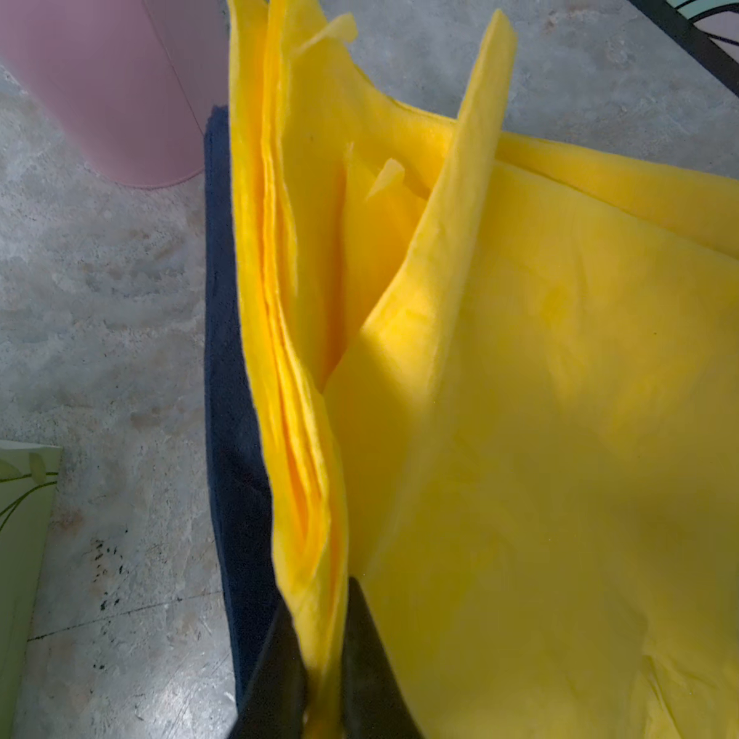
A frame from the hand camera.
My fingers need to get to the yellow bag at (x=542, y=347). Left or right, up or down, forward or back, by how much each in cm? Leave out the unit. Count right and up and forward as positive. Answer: 9.8, 1.3, 10.0
